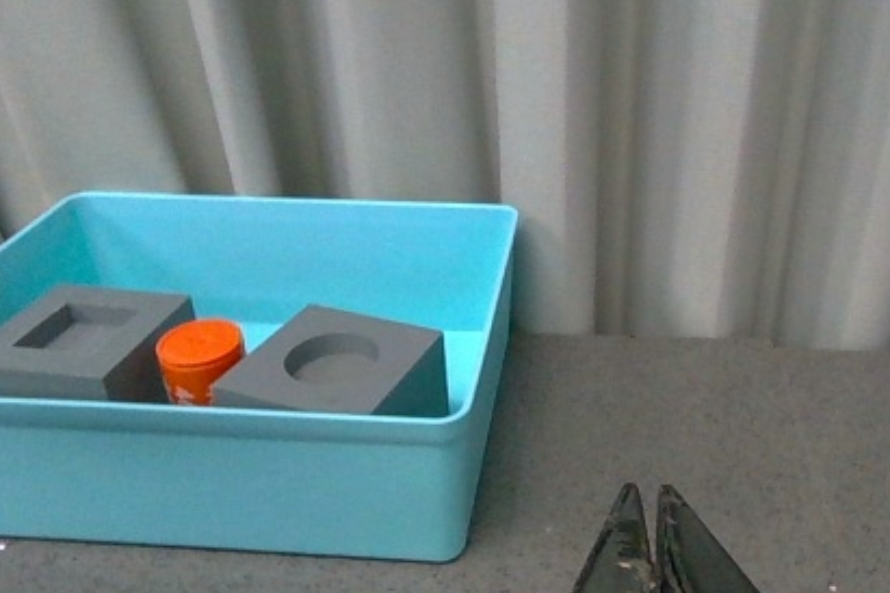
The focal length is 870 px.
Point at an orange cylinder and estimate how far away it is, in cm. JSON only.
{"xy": [198, 351], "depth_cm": 46.4}
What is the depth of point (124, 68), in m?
0.56
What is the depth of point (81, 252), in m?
0.60
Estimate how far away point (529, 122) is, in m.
0.56
